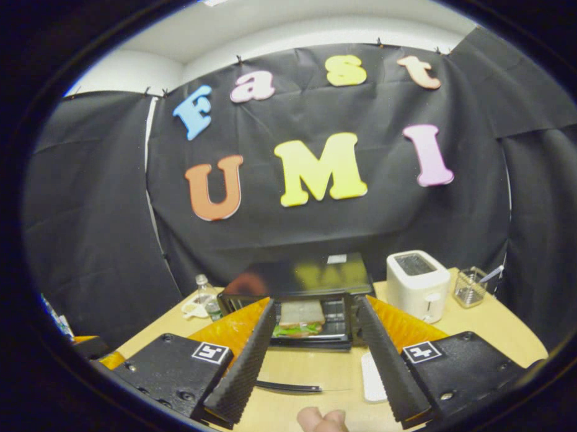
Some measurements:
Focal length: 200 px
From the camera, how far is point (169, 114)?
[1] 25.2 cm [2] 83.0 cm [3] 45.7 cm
[2] 83.0 cm
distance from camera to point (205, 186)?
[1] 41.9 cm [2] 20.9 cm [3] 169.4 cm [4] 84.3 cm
[4] 84.3 cm
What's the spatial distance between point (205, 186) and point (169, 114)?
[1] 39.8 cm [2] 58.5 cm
[2] 58.5 cm
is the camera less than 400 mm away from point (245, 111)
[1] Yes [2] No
[2] No
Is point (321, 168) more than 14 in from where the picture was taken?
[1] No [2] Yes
[2] Yes
